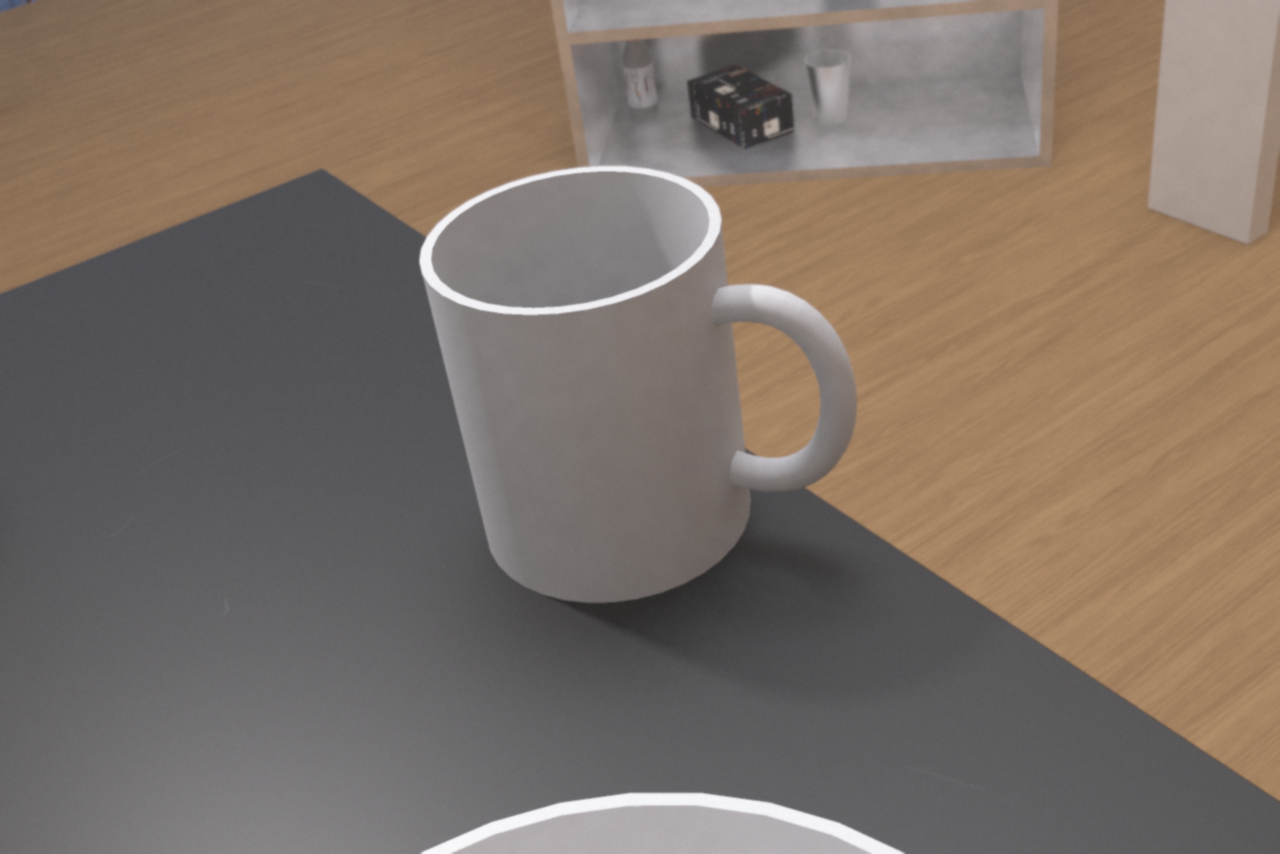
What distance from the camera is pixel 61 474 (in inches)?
19.86

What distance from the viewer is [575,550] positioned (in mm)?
405

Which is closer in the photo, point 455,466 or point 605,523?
point 605,523

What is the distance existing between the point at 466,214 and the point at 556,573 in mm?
106

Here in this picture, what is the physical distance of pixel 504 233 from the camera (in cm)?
42.6

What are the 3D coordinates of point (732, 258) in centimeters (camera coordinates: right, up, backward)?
(12.6, 23.0, -196.8)

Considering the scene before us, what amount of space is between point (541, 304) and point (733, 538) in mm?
93

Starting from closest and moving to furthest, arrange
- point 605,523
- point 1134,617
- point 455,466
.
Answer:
point 605,523, point 455,466, point 1134,617

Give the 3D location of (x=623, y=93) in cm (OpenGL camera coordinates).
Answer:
(-2.8, 55.6, -240.6)

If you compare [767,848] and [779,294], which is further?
[779,294]

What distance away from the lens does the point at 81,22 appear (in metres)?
3.202

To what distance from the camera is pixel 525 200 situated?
425 mm

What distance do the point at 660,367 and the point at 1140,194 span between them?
5.767 feet

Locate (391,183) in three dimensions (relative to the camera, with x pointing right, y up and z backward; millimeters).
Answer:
(-397, 389, -2305)

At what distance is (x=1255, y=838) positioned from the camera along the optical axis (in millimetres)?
324

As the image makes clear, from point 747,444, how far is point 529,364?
4.131ft

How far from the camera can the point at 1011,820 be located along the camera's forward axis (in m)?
0.336

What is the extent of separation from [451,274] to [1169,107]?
1.634 meters

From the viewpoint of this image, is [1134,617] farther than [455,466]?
Yes

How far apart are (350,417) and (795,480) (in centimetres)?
18.0

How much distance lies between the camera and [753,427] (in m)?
1.644

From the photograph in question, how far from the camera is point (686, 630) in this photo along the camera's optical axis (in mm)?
401

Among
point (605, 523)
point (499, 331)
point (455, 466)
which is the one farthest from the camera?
point (455, 466)
